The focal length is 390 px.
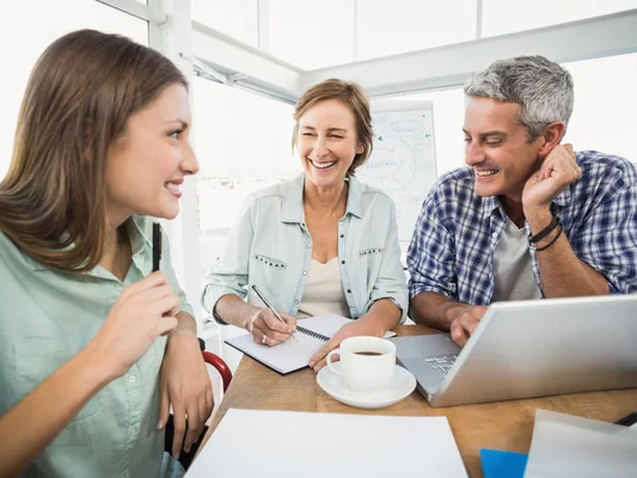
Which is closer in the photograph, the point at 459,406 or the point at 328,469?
the point at 328,469

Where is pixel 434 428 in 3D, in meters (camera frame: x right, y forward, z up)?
(0.17, 0.60, -0.29)

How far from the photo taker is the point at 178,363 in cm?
83

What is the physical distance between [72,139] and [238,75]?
9.17ft

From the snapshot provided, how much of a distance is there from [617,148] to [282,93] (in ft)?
9.12

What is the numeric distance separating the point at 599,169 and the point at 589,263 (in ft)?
1.05

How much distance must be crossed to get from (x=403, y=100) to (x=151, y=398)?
109 inches

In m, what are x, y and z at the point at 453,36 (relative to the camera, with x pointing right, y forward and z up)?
(1.12, 3.27, 1.68)

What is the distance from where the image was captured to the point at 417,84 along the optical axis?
138 inches

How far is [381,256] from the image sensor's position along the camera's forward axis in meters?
1.48

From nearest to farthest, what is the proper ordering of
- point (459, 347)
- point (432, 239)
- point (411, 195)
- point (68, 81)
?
point (68, 81) < point (459, 347) < point (432, 239) < point (411, 195)

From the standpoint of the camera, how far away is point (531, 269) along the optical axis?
1404 mm

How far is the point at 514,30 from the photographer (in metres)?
3.04

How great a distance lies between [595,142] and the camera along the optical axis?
9.63ft

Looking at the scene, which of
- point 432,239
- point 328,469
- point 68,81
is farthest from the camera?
point 432,239

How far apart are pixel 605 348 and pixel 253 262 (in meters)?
1.07

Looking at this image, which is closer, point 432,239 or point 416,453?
point 416,453

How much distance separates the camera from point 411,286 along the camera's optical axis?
1443 mm

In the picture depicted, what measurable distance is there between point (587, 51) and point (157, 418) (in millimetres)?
3492

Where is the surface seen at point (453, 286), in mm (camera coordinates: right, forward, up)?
(500, 1464, -175)

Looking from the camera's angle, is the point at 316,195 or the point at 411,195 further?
the point at 411,195

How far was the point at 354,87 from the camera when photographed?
60.0 inches

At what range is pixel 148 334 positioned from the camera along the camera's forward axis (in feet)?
1.88
